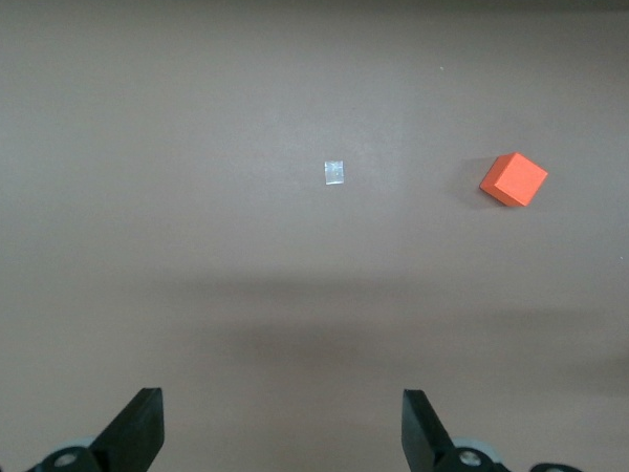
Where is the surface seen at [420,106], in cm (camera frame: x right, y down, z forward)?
(14.1, -17.2, 54.3)

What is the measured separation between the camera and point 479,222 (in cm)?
55.5

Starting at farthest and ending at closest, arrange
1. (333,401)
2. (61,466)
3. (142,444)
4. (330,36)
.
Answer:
(333,401)
(330,36)
(142,444)
(61,466)

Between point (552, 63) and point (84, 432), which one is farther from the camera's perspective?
point (84, 432)

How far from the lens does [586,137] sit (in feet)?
1.793

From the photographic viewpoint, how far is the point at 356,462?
1.909 ft

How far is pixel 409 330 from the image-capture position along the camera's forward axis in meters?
0.566

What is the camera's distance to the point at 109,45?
1.753 feet

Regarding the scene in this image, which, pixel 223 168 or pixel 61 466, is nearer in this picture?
pixel 61 466

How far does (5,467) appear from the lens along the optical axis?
0.581 meters

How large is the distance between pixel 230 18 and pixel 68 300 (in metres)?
0.444

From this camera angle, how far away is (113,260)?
0.557 m

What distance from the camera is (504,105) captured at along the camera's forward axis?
543 mm

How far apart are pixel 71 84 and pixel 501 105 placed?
57.3cm

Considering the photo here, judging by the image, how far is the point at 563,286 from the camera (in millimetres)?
562

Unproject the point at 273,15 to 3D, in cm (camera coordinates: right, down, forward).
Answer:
(-5.4, -28.8, 53.3)

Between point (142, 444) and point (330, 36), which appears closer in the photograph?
point (142, 444)

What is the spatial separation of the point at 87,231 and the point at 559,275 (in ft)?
2.147

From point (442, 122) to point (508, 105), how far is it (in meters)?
0.090

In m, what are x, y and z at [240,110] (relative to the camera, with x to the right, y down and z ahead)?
(-0.099, -0.166, 0.542)

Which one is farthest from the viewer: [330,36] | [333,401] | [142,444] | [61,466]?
[333,401]

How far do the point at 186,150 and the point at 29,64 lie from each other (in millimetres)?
235

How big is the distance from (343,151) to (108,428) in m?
0.472
